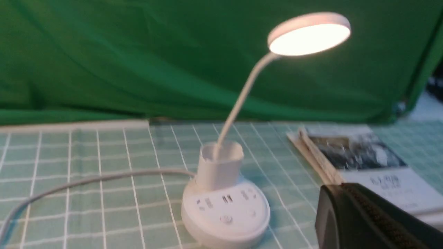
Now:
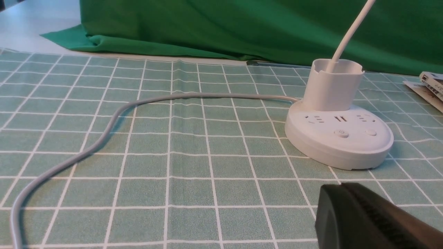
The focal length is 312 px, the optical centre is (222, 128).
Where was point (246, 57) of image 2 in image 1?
[148, 115]
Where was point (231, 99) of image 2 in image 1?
[131, 178]
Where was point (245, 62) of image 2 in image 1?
[147, 121]
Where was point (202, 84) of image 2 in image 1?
[102, 162]
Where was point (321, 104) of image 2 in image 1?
[211, 184]
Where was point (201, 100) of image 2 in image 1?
[100, 184]
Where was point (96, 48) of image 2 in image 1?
out of view
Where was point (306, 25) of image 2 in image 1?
[203, 86]
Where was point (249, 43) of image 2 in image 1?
[150, 104]
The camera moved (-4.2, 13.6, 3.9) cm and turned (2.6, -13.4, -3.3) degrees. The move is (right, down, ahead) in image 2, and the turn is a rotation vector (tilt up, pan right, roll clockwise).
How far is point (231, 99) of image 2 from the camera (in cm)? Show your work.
Same point in image 1: (131, 178)
Lens distortion: small
Without the rotation = (131, 178) rotated by (-2.6, 13.4, 3.3) degrees = (203, 187)
Disparity in y = 187 - 99 = 88 px
Pixels from centre = 187 - 128 = 59 px
Depth = (focal length * move down - pixels from centre * move ahead) / disparity = (312 * 13.6 - 59 * 3.9) / 88 = (4243.2 - 230.1) / 88 = 4013.1 / 88 = 45.6 cm
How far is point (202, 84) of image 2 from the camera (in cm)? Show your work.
Same point in image 1: (102, 162)
Lens distortion: small
Without the rotation = (102, 162) rotated by (-2.6, 13.4, 3.3) degrees = (178, 169)
Disparity in y = 169 - 84 = 85 px
Pixels from centre = 169 - 128 = 41 px
Depth = (focal length * move down - pixels from centre * move ahead) / disparity = (312 * 13.6 - 41 * 3.9) / 85 = (4243.2 - 159.9) / 85 = 4083.3 / 85 = 48.0 cm
